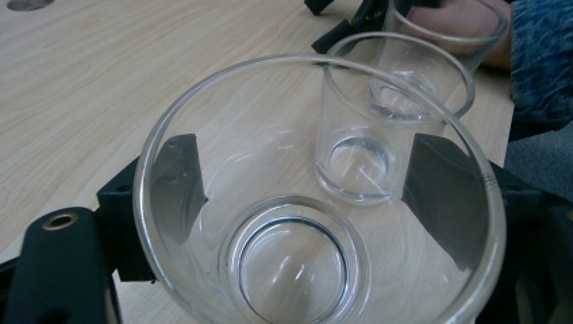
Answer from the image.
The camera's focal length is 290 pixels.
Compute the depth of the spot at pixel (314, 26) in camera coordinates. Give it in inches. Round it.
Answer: Looks like 13 in.
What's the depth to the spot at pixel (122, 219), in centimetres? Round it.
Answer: The depth is 7 cm.
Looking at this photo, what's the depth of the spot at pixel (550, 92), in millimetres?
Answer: It's about 246 mm away.
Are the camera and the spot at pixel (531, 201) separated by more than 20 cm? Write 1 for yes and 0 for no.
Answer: 0
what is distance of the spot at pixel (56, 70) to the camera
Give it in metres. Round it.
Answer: 0.27 m.
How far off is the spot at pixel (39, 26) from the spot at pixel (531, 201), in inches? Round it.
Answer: I'd say 17 in.
